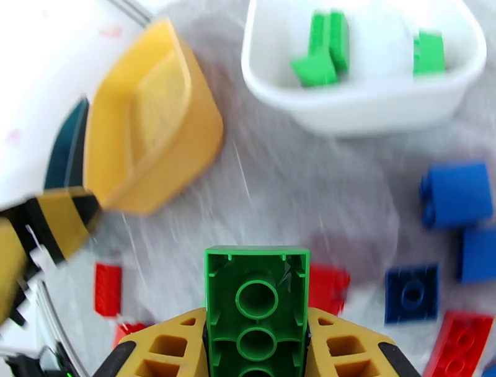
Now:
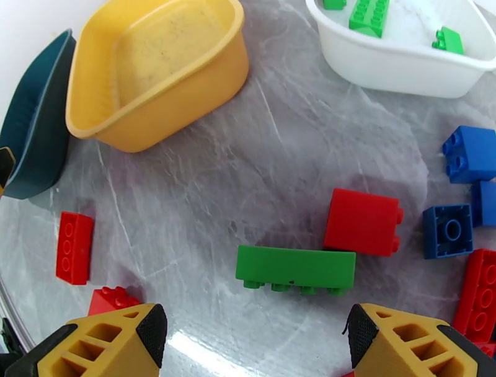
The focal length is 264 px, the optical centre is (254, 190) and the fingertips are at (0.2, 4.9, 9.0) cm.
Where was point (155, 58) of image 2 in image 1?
[157, 121]
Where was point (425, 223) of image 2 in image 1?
[386, 286]
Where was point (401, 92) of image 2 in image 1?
[367, 134]
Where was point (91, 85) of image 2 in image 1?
[105, 153]
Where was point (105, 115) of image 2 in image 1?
[115, 182]
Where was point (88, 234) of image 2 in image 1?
[117, 280]
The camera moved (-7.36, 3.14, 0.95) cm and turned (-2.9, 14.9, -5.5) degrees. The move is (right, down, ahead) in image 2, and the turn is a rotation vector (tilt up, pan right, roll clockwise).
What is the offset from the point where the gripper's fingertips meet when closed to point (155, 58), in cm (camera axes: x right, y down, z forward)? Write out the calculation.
Same point in image 1: (157, 121)
Lens distortion: too large to triangulate
Depth ≈ 24.1 cm
Right of the camera ≈ -10.6 cm
Down from the camera ≈ -14.2 cm
Offset = (right, down, depth) − fingertips = (-10.6, -14.2, 24.1) − (0.2, 4.9, 9.0) = (-10.8, -19.1, 15.1) cm
Between the fingers? no
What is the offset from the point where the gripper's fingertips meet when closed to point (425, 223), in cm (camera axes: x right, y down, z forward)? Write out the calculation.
Same point in image 1: (386, 286)
Lens distortion: too large to triangulate
Depth ≈ 14.0 cm
Right of the camera ≈ 11.1 cm
Down from the camera ≈ 2.2 cm
Offset = (right, down, depth) − fingertips = (11.1, 2.2, 14.0) − (0.2, 4.9, 9.0) = (10.9, -2.7, 5.0) cm
Between the fingers? no
